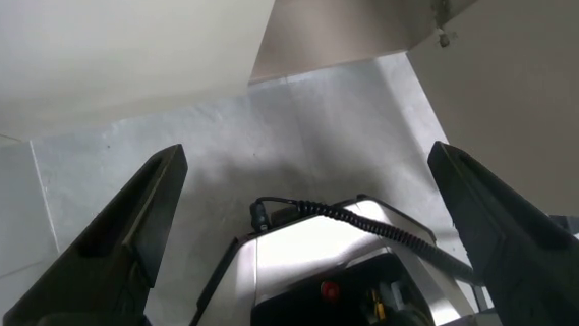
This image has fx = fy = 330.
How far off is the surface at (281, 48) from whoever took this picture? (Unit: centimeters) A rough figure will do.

67cm

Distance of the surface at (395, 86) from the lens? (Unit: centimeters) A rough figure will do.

88cm

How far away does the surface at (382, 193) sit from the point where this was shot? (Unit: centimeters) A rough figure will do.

84cm

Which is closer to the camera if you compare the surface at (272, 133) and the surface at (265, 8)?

The surface at (265, 8)

